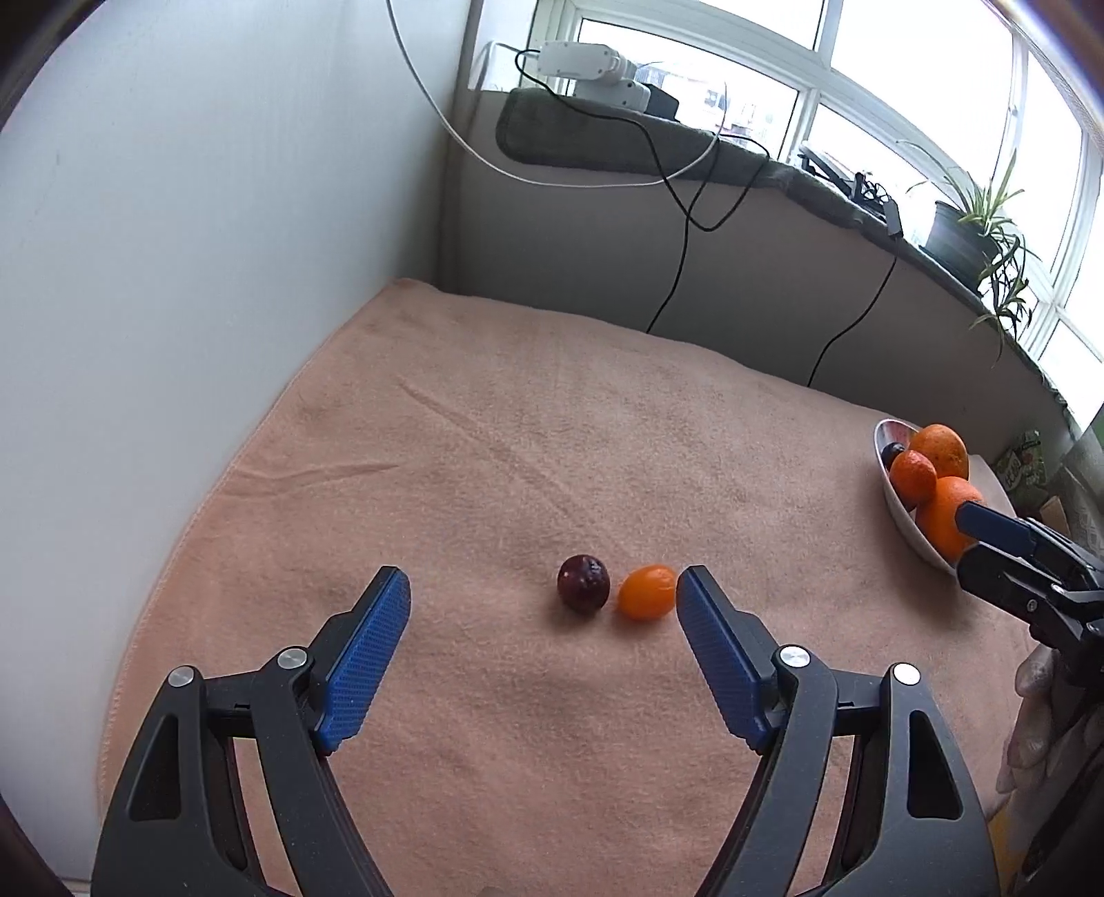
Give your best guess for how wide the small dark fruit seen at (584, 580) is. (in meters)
0.022
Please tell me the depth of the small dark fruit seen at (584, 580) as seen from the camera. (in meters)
0.166
